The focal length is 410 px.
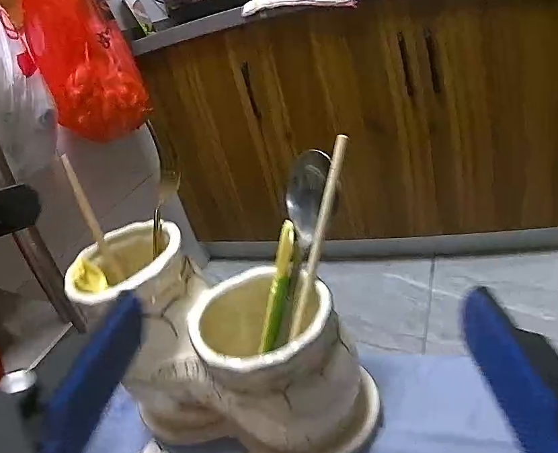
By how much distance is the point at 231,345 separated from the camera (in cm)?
25.6

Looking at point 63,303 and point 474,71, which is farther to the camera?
point 474,71

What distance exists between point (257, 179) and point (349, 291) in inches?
16.50

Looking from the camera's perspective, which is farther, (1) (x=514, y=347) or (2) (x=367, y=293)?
(2) (x=367, y=293)

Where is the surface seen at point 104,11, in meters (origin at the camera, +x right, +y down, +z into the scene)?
(-0.440, -0.516, 0.856)

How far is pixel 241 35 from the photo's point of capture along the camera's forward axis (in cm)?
97.0

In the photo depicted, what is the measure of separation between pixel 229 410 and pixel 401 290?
96.9 centimetres

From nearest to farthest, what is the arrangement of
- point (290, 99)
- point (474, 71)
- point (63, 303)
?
1. point (63, 303)
2. point (474, 71)
3. point (290, 99)

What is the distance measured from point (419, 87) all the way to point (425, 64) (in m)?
0.057

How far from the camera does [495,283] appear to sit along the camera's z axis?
1008mm

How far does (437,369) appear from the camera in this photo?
284 millimetres

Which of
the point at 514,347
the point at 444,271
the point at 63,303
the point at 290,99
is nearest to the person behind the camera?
the point at 514,347

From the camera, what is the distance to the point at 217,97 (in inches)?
43.03

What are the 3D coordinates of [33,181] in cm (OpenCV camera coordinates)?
(-57.4, -9.1, 84.0)

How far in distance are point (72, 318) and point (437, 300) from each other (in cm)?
87.5

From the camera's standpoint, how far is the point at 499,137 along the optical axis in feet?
2.913

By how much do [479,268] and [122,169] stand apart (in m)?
1.057

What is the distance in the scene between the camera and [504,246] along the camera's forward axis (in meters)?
1.057

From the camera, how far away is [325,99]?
993 millimetres

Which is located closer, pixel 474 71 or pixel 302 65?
pixel 474 71

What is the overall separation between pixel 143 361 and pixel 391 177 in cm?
93.1

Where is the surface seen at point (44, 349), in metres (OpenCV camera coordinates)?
(-0.332, 0.181, 0.501)

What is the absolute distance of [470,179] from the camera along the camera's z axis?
3.208 ft
